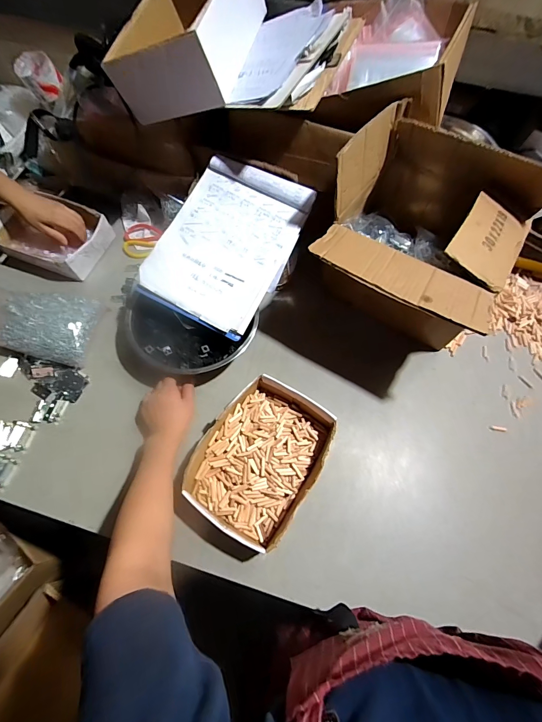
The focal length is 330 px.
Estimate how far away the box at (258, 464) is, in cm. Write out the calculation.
Endpoints: (297, 391), (215, 527)
Physical size ≈ 27.6 cm
Size in pixels = sqrt((297 - 215)^2 + (527 - 391)^2) = 159 px
Distance = focal length * physical size / size in pixels = 330 * 27.6 / 159 = 57.3 cm
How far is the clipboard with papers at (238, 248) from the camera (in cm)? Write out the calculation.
Endpoints: (279, 176), (189, 317)
Physical size ≈ 30.8 cm
Size in pixels = sqrt((279 - 189)^2 + (317 - 176)^2) = 167 px
Distance = focal length * physical size / size in pixels = 330 * 30.8 / 167 = 60.9 cm
